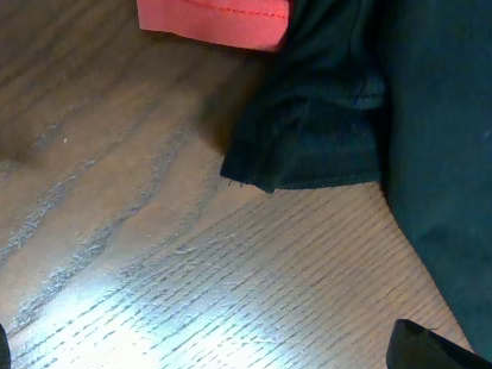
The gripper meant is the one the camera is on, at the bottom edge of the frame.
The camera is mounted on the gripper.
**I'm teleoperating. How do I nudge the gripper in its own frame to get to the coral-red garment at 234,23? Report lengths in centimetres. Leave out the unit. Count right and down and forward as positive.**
[1, -8, 8]

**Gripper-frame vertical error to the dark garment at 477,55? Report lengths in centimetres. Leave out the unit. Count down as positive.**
-7

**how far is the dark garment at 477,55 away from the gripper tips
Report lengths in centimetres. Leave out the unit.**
15

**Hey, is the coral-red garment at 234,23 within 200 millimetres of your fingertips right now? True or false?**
True

